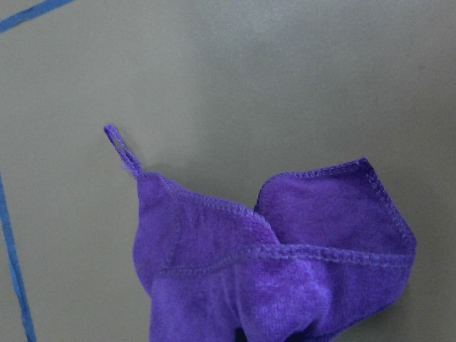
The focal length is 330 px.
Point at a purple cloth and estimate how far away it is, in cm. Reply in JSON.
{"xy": [298, 267], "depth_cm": 16.3}
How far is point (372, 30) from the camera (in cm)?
21.8
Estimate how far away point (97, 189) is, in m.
0.265
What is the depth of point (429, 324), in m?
0.212
